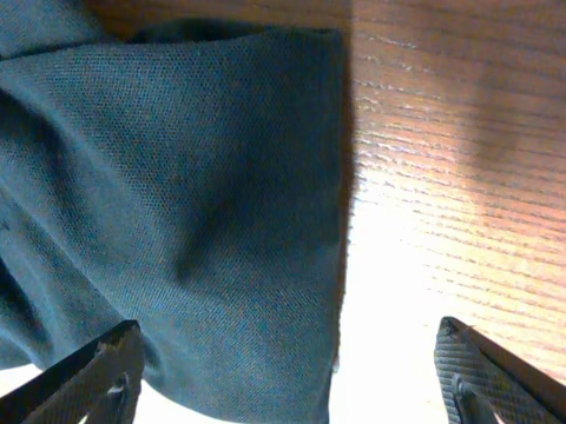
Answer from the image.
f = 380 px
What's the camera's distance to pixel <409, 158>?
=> About 5.0 inches.
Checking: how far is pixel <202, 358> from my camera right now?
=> About 5.7 inches.
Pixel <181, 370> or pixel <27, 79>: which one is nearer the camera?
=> Pixel <27, 79>.
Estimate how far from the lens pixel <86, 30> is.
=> About 4.7 inches.
